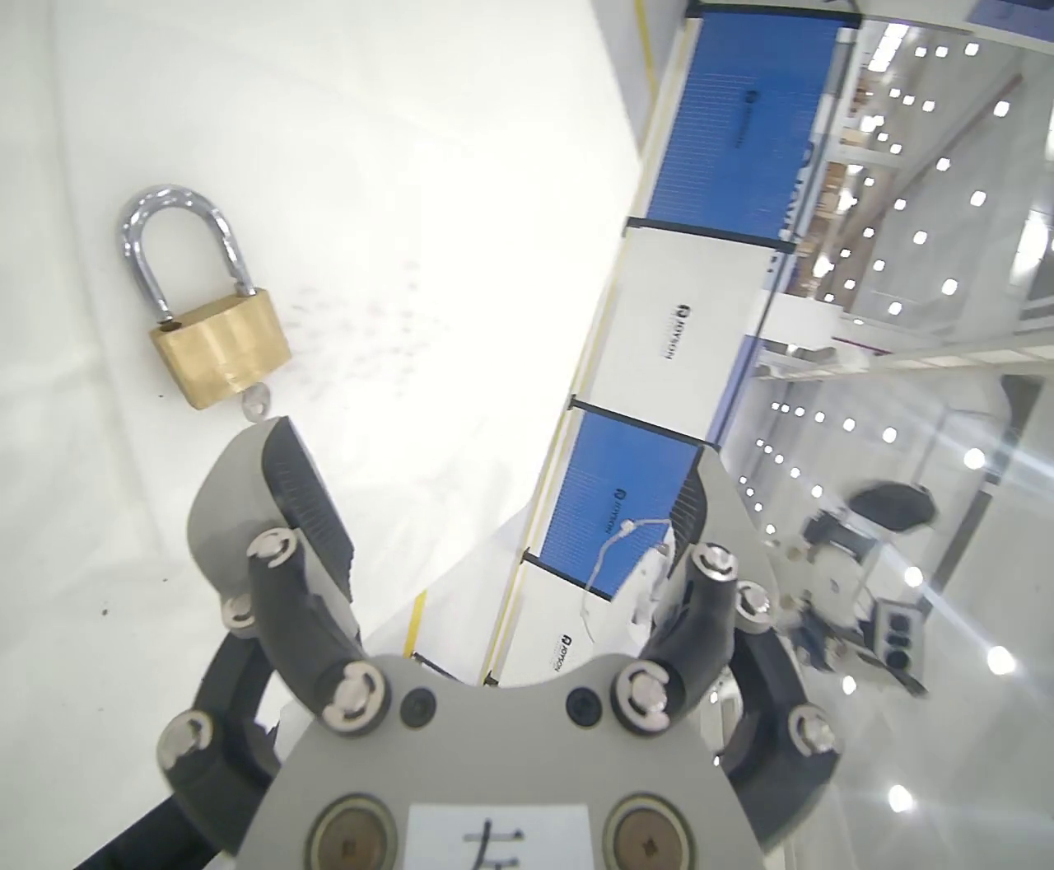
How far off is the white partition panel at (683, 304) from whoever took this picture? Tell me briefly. Maybe 288.2 cm.
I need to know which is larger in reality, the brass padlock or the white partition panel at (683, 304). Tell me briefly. The white partition panel.
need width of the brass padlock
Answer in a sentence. It's about 3.7 cm across.
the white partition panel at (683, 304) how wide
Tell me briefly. roughly 95.9 cm
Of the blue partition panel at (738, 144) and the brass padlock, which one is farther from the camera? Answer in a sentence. I'd go with the blue partition panel.
